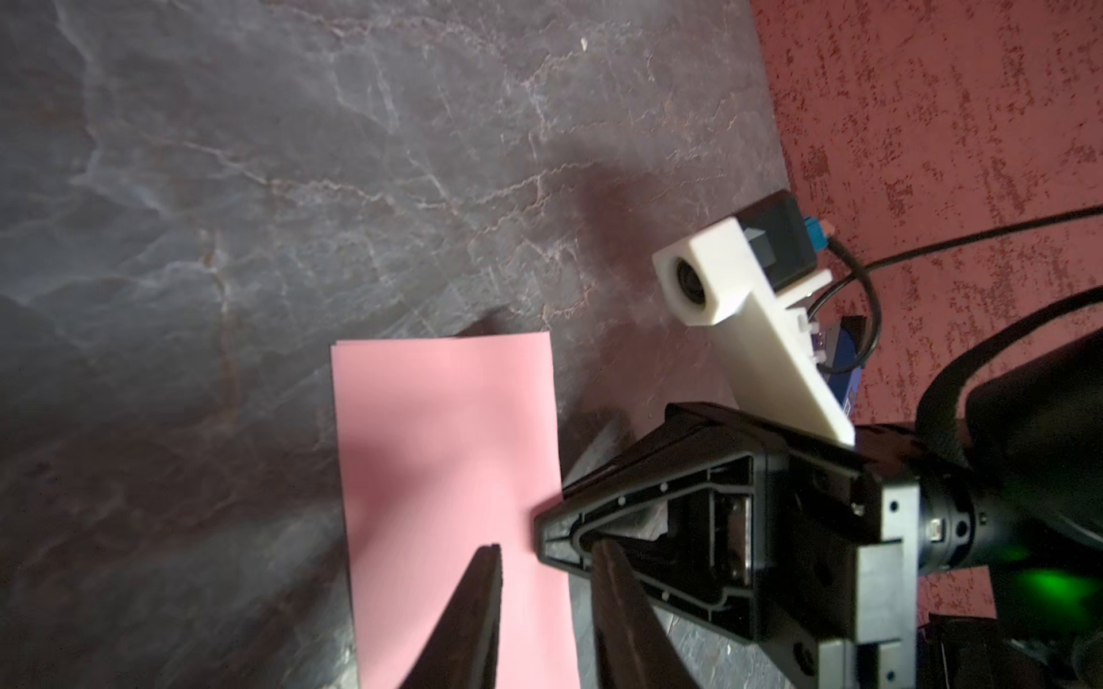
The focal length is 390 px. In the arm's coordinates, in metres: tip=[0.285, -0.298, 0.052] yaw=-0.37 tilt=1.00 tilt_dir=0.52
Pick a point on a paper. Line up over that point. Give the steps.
Paper: pixel (446, 407)
Going straight down, the gripper lands at: (457, 533)
Error right in the image ≈ -0.007 m
Error up in the image ≈ 0.037 m
Image right, in the arm's axes = (cos(yaw), sin(yaw)) = (cos(-0.37), sin(-0.37)) = (0.932, -0.362)
Image up, in the arm's axes = (-sin(yaw), cos(yaw)) = (0.362, 0.932)
Move = error right * image right + error up * image up = -0.007 * (0.932, -0.362) + 0.037 * (0.362, 0.932) = (0.007, 0.037) m
Target = tip + move = (0.285, -0.298) + (0.007, 0.037) = (0.292, -0.261) m
Length of the move = sqrt(0.007^2 + 0.037^2) = 0.038 m
Lined up before the move (within 0.02 m)? 0.038 >= 0.02, so no
